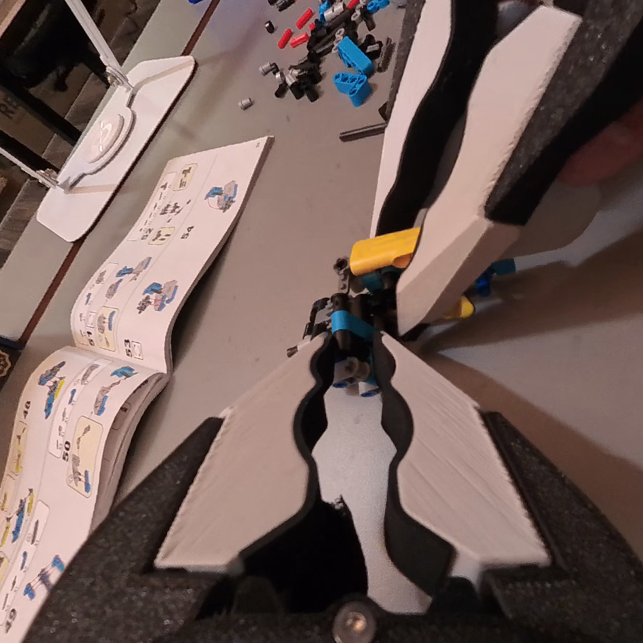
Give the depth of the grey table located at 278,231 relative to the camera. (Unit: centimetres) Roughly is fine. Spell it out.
twenty-six centimetres

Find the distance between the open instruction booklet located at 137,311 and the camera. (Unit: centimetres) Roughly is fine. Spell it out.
twenty-eight centimetres

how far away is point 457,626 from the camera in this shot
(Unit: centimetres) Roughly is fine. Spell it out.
four centimetres

